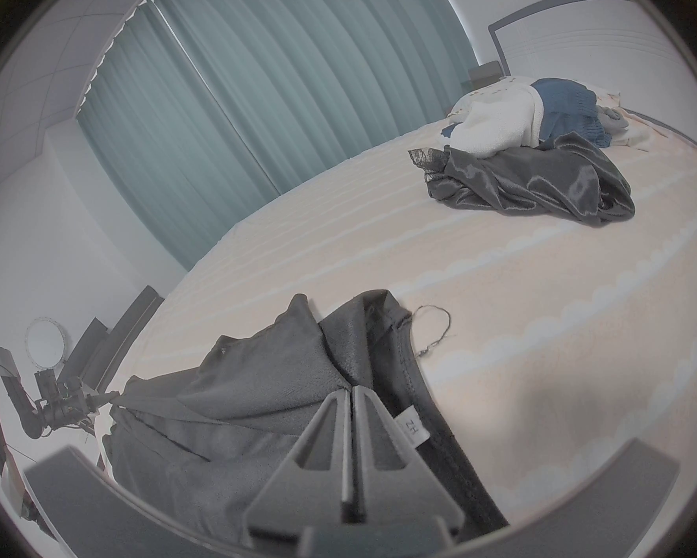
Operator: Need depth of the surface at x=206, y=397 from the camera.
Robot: 14.8 cm.
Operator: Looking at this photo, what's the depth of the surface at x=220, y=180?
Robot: It's roughly 147.3 cm from the lens.
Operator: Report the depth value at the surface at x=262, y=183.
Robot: That's 148.7 cm.
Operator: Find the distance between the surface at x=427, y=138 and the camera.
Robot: That's 61.0 cm.
